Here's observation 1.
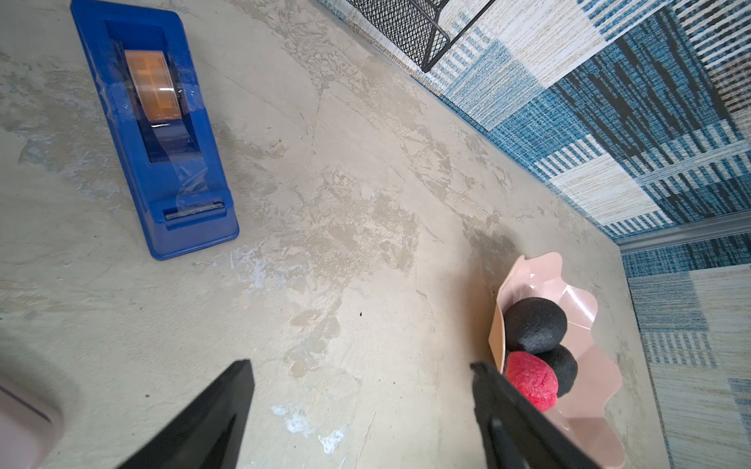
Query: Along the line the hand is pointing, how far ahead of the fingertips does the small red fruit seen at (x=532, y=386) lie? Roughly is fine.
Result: 11 centimeters.
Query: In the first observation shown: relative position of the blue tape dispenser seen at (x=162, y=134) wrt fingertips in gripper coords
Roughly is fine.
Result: Left 13 centimeters; up 6 centimeters; forward 13 centimeters.
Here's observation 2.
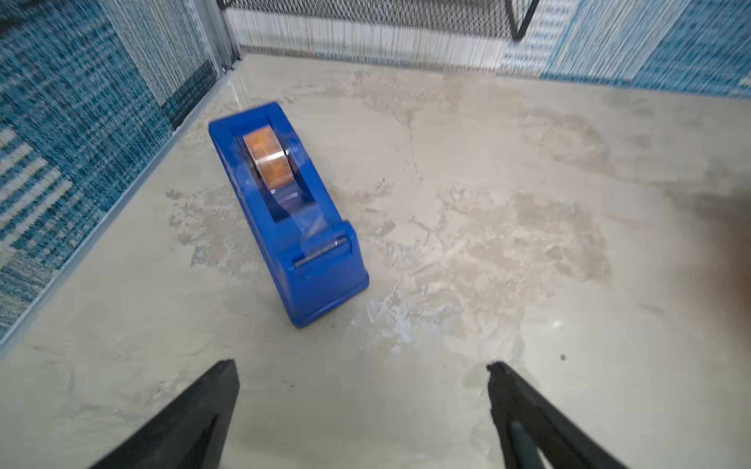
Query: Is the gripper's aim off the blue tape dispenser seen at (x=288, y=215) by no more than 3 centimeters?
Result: No.
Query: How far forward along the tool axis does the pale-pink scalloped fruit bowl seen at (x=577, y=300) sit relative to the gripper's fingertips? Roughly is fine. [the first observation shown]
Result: 24 centimeters.
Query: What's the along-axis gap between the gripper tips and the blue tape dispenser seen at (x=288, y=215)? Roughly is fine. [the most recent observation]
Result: 10 centimeters.
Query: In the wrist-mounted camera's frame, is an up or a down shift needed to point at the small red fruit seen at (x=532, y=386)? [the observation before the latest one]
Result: Down.
